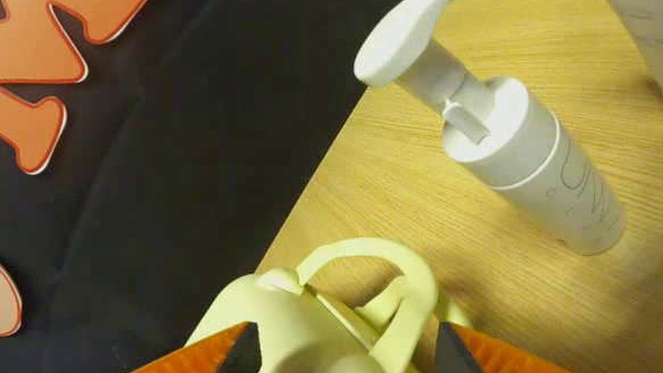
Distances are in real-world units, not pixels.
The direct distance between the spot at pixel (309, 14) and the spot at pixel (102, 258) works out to 0.59 metres.
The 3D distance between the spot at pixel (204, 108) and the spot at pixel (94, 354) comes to 0.58 metres.
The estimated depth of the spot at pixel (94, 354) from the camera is 0.54 metres.
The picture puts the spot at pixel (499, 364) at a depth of 0.10 metres.
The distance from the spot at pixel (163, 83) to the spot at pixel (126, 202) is 0.23 metres.
